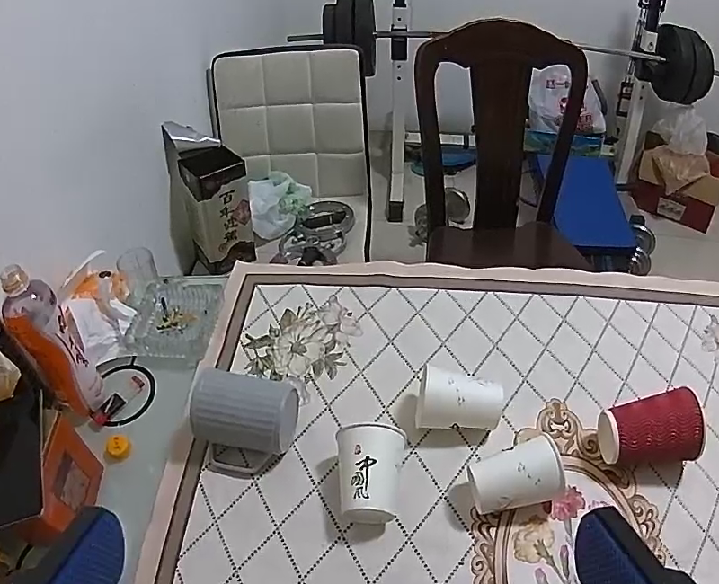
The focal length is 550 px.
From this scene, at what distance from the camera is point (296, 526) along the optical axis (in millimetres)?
532

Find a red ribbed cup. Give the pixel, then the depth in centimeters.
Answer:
[654, 425], 52.0 centimeters

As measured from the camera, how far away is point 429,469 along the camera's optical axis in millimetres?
575

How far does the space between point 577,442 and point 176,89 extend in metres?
1.11

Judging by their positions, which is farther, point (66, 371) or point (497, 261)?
point (497, 261)

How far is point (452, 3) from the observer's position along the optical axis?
2.05 meters

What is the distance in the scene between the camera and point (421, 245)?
6.548ft

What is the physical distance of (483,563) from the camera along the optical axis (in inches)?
19.33

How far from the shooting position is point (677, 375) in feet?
2.13

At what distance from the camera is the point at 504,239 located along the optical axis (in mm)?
1427

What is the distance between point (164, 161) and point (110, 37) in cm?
34.8

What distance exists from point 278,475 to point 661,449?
1.394 feet

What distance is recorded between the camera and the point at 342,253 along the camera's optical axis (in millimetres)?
1343

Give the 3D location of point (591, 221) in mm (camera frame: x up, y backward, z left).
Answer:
(249, -1732, -776)

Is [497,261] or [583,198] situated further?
[583,198]

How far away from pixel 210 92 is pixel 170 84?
0.26 meters

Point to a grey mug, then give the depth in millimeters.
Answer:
(245,410), 554 millimeters

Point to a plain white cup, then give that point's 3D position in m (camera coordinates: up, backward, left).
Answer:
[515,474], at (-0.175, -0.501, -0.153)

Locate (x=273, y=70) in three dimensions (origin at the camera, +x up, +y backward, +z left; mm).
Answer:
(587, -1361, 220)

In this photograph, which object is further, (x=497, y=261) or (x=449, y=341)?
(x=497, y=261)
